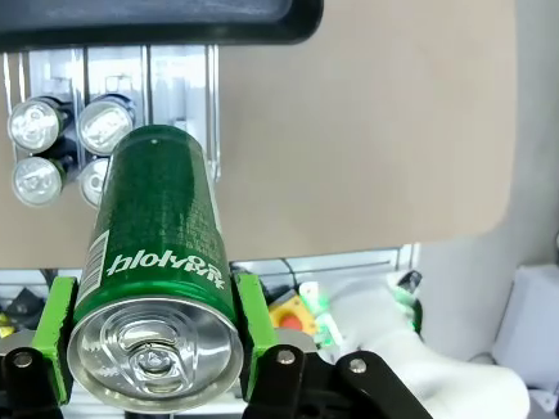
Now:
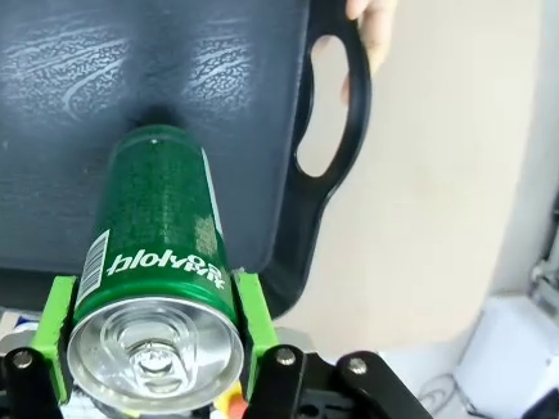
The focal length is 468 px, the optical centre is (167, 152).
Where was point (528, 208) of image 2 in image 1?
[544, 173]
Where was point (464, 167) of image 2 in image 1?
[465, 50]
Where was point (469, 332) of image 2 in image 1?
[502, 305]
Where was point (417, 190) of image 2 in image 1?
[427, 70]
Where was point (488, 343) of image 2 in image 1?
[523, 313]
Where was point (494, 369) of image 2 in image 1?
[531, 337]
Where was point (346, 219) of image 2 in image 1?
[369, 95]
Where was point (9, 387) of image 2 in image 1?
on the gripper
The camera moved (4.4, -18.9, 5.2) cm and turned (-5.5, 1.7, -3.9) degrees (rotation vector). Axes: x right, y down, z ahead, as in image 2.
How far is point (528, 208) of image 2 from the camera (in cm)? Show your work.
In image 1: (544, 173)
Lens distortion: too large to triangulate
Estimated depth ≈ 154.8 cm
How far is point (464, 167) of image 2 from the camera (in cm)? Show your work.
In image 1: (465, 50)
Lens distortion: too large to triangulate
Estimated depth ≈ 50.6 cm
